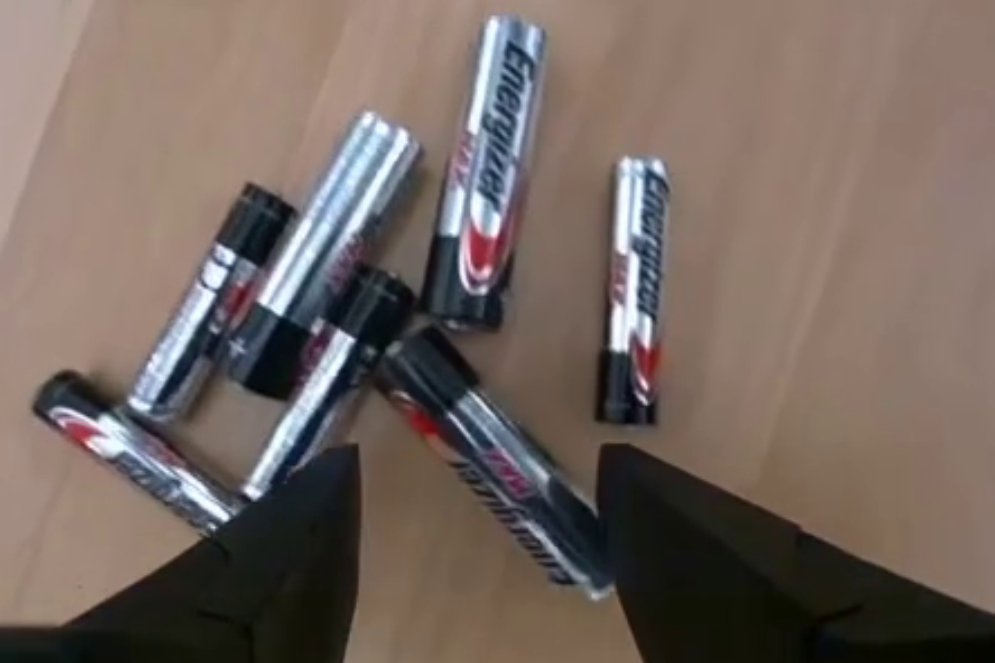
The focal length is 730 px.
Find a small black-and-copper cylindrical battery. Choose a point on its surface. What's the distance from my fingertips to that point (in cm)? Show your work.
Where the fingertips would meet: at (485, 484), depth ~ 11.0 cm
Small black-and-copper cylindrical battery: at (628, 363), depth ~ 11.6 cm
Forward = object depth - fingertip depth = 11.6 - 11.0 = 0.6 cm
Right of the fingertips ~ 2.3 cm
Down from the fingertips ~ -1.8 cm
Straight-line distance = sqrt(forward**2 + right**2 + down**2) = sqrt(0.6**2 + 2.3**2 + (-1.8)**2) = 3.0 cm
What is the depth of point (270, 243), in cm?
12.2
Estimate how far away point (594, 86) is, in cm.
12.7
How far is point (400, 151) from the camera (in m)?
0.118
